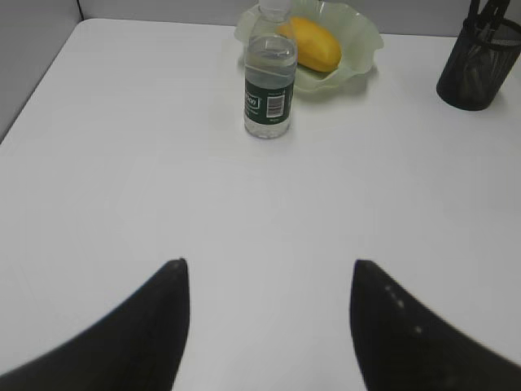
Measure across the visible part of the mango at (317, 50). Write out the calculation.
Actual size ~ 7.4 cm
Endpoints: (312, 22), (322, 71)
Apparent size = sqrt((322 - 312)**2 + (71 - 22)**2) = 50 px
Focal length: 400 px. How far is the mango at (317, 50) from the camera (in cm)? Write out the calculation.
Depth = focal length * actual size / apparent size = 400 * 7.4 / 50 = 59.2 cm
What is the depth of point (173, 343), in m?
0.103
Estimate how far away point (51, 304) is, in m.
0.351
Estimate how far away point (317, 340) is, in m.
0.343
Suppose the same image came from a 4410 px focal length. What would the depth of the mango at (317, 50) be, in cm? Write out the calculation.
Depth = focal length * actual size / apparent size = 4410 * 7.4 / 50 = 652.7 cm
